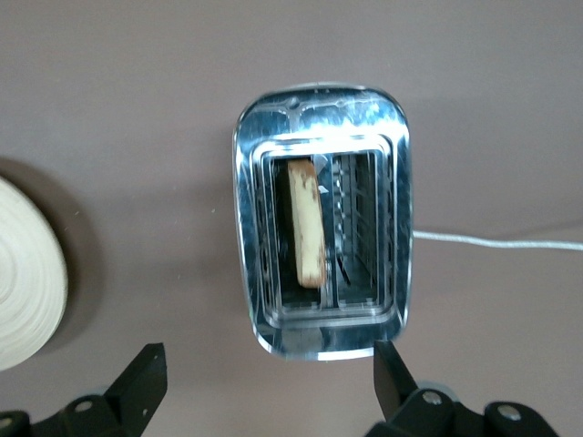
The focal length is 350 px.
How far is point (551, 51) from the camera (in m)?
0.444
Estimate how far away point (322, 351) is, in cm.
33.1
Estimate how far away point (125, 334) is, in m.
0.525
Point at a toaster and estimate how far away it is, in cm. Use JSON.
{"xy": [330, 331], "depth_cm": 32.5}
